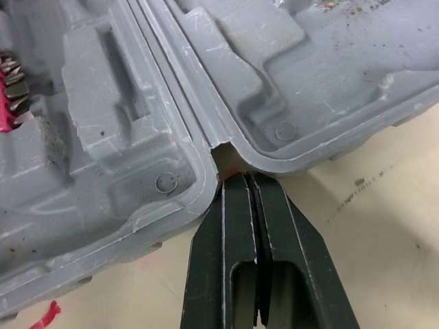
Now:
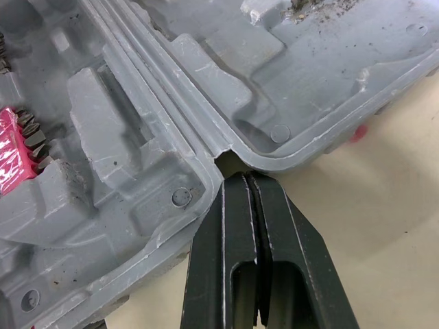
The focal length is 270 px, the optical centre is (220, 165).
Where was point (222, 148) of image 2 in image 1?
moved
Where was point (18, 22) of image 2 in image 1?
out of view
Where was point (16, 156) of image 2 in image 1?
out of view
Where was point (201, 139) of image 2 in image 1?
moved
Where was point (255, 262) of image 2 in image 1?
on the gripper
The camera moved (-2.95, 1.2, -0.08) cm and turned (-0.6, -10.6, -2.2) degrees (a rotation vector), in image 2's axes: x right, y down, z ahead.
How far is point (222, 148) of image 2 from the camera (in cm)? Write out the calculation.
Match in image 1: it moved, so can't triangulate
Estimated depth ~ 9.1 cm
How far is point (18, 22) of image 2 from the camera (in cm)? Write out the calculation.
Match in image 1: out of view, so can't triangulate
Estimated depth ~ 17.2 cm
